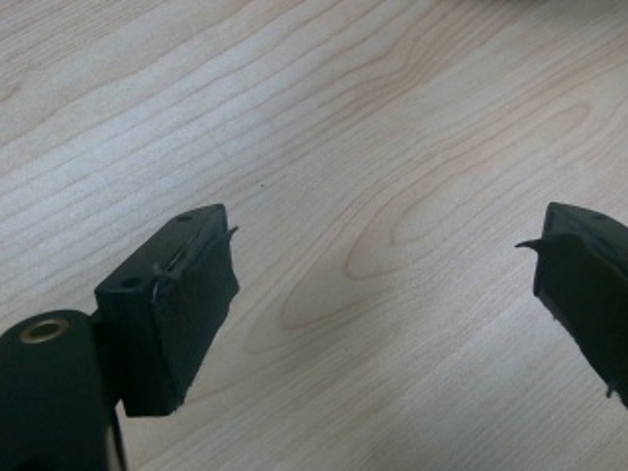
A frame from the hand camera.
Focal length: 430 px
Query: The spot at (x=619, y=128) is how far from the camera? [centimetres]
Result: It's about 17.0 centimetres away.
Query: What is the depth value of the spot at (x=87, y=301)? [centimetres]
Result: It's roughly 15.7 centimetres from the lens.
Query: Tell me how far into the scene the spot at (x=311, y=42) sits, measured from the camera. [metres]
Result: Its depth is about 0.173 metres.
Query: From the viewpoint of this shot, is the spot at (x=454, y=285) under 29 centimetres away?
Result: yes
